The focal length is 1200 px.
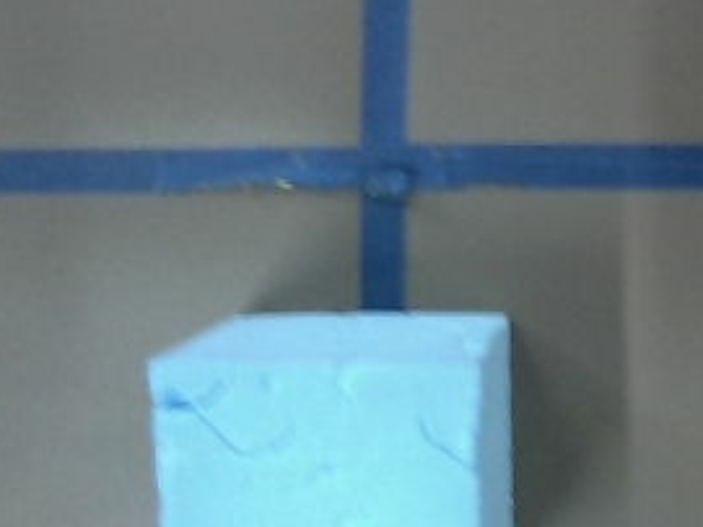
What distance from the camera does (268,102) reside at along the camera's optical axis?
0.882 feet

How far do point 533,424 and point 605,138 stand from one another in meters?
0.07

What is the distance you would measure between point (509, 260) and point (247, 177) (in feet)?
0.20

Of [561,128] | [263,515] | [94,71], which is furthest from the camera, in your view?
[94,71]

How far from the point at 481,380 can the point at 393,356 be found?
17 millimetres

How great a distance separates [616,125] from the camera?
0.831 ft

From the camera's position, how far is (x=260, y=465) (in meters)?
0.22

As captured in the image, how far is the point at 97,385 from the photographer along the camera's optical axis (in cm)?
28.5

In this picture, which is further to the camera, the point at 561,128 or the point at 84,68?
the point at 84,68

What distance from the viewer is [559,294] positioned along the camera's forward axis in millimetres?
260

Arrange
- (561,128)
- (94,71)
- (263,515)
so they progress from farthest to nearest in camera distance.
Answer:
(94,71) > (561,128) > (263,515)

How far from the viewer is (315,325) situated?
0.26 meters

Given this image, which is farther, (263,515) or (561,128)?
(561,128)

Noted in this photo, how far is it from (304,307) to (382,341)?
0.04 m

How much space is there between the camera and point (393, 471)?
0.21m

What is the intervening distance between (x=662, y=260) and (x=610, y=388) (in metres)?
0.03

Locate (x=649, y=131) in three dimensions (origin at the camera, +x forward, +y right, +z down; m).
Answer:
(0.252, 0.063, -0.028)

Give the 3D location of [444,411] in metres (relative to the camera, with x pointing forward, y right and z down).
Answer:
(0.210, 0.016, 0.026)

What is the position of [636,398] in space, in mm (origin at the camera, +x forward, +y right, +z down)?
(258, 63, 30)

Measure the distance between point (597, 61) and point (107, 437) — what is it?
140 mm

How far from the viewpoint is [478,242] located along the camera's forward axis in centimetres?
26.2

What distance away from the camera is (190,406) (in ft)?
0.71
